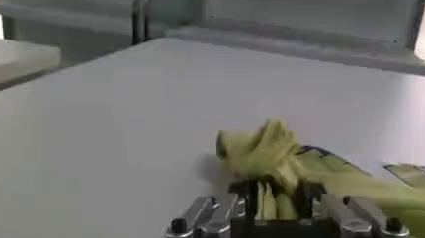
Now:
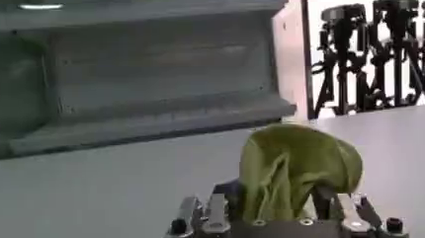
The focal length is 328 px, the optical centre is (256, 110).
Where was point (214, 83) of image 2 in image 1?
[349, 24]
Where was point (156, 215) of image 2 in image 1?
[334, 121]
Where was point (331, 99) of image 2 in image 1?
out of view
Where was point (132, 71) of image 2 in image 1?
out of view
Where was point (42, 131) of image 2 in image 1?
[189, 28]
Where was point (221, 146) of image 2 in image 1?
[378, 82]
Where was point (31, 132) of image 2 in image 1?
[179, 27]
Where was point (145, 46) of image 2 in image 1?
out of view
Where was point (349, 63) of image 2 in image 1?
out of view
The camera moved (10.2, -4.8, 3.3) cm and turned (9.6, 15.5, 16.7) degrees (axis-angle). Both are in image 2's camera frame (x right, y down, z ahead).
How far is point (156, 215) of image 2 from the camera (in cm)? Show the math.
Match in image 1: (334, 121)
Lens distortion: small
Without the rotation = (334, 121) rotated by (-9.6, -15.5, -16.7) degrees = (253, 165)
Parallax in x = 253 - 156 = 97 px
Pixels from centre = 253 - 256 = -3 px
Depth = (focal length * move right - pixels from centre * move ahead) / parallax = (328 * 10.2 - (-3) * 3.3) / 97 = (3345.6 - (-9.9)) / 97 = 3355.5 / 97 = 34.6 cm
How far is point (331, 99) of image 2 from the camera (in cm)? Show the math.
Match in image 1: out of view, so can't triangulate
Depth: about 143.0 cm
